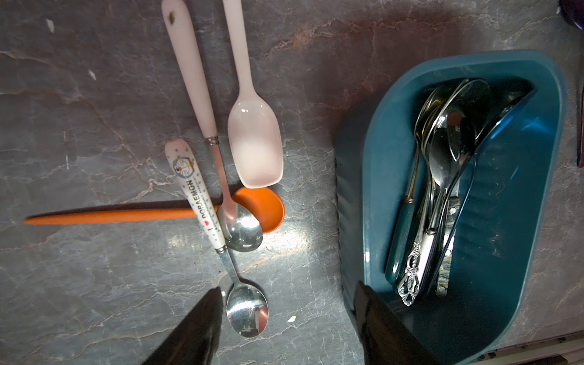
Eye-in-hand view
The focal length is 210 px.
> Reading the photo left to right like a line of English text, do you come to the orange plastic spoon near (126, 214) before or after the photo's centre?
(A) before (B) after
A
> If the image were flipped left-to-right, on which side of the pink-handled spoon near (245, 232) would the orange plastic spoon near (126, 214) be, right or left?
(A) right (B) left
A
> Sliding a ruler held flat across the picture from its top edge downward, which of the pale pink plastic spoon near (255, 149) or the orange plastic spoon near (126, 214) does the ruler reach first?
(A) the orange plastic spoon (B) the pale pink plastic spoon
B
> Scanning upward from the bottom edge of the image, which of the orange plastic spoon near (126, 214) or the pale pink plastic spoon near (255, 149) do you hit first?
(A) the orange plastic spoon (B) the pale pink plastic spoon
A
